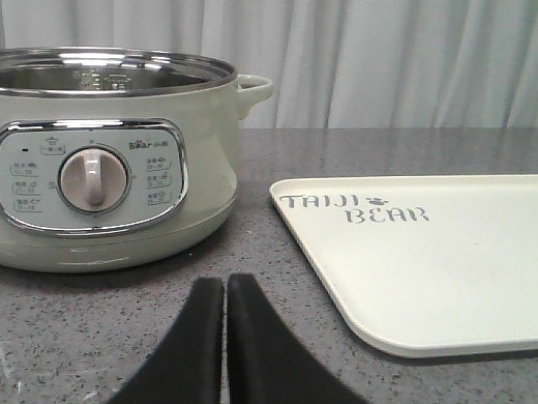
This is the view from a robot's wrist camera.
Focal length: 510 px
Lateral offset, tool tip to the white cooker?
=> 8.5 centimeters to the left
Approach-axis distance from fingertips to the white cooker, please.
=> roughly 18.9 centimeters
